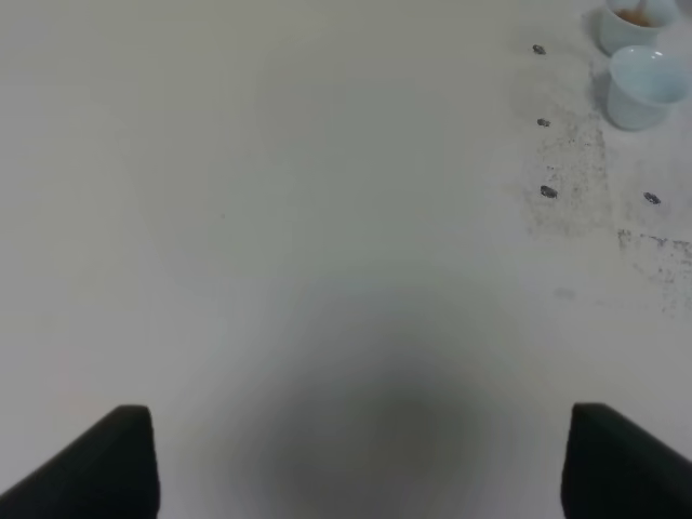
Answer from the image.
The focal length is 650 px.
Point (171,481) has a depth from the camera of 32 cm.
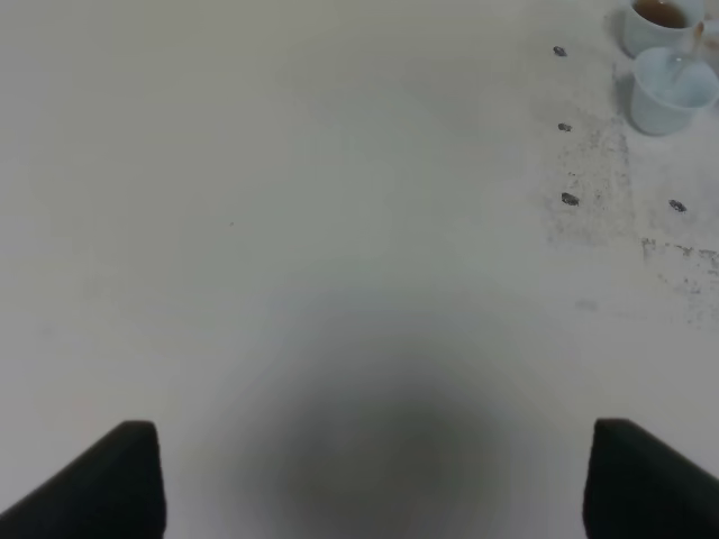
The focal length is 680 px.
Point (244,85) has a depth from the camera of 47 cm.
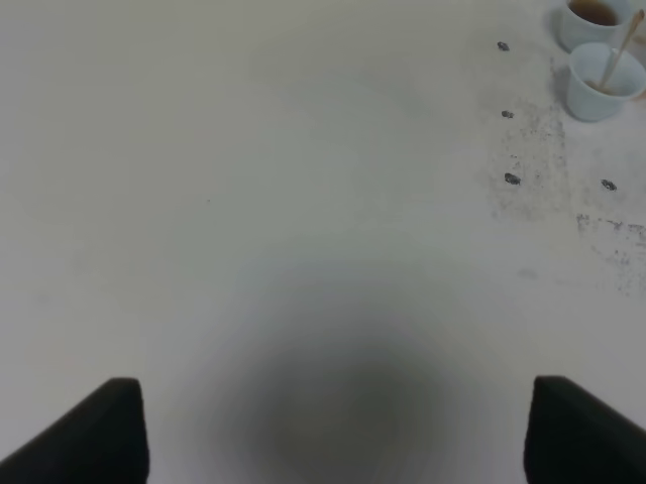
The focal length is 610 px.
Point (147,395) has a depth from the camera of 34 cm.
